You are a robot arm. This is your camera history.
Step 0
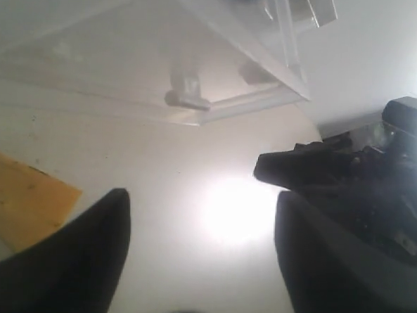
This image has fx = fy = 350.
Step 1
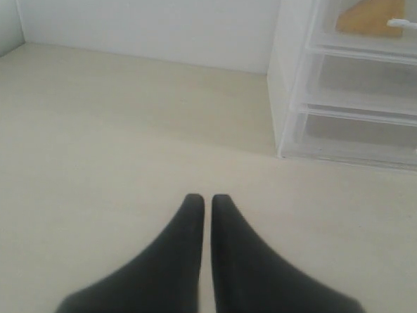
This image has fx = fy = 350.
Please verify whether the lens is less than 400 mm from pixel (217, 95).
No
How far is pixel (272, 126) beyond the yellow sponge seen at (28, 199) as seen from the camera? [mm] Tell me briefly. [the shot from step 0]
Roughly 826 mm.
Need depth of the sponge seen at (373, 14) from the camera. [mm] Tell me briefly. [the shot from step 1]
That's 373 mm.
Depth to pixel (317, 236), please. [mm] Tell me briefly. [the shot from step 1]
That's 369 mm.
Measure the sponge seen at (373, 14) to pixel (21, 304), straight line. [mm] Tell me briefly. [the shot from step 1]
Somewhere around 437 mm.
